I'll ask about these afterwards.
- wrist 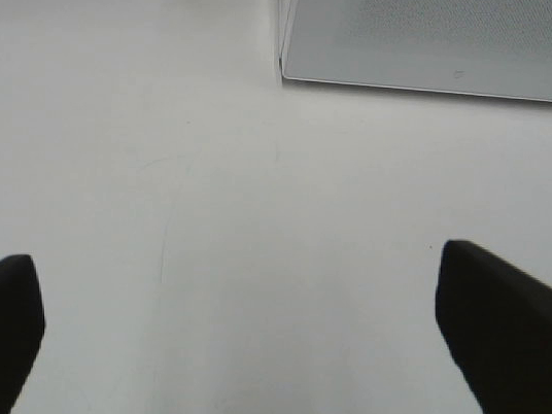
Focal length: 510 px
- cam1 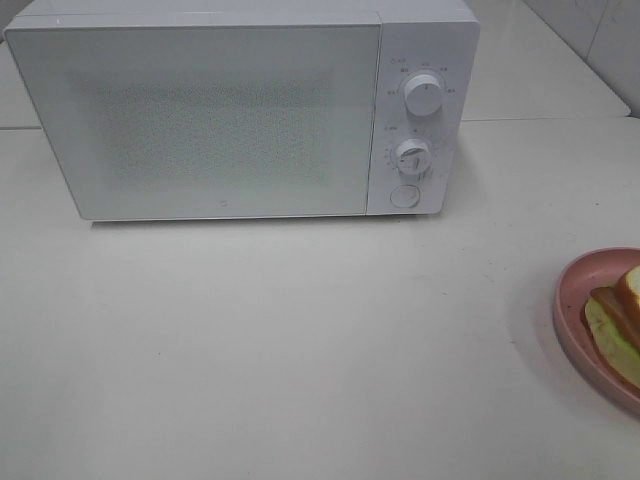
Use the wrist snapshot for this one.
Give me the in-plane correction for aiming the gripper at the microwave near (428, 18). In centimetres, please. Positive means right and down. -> +17.9, -3.6
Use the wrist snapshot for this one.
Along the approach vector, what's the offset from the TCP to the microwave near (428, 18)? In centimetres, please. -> 38.7
